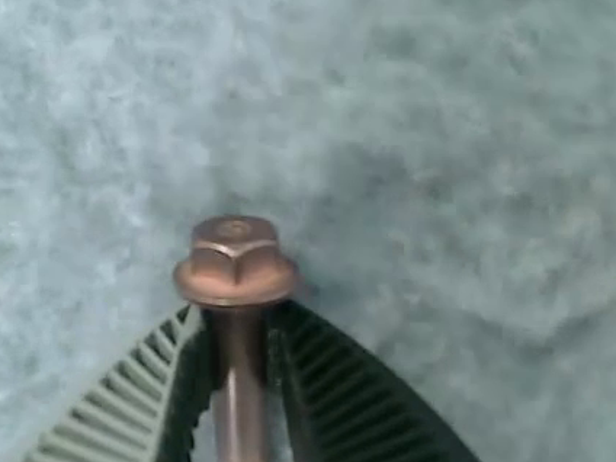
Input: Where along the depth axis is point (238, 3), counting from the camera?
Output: Around 109 millimeters.
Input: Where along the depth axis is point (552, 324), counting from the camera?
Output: Around 128 millimeters.
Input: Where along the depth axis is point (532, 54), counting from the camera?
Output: Around 117 millimeters.
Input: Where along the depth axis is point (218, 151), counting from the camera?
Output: Around 114 millimeters.
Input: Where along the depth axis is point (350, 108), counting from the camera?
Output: Around 116 millimeters.
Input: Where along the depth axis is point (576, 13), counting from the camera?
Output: Around 117 millimeters.
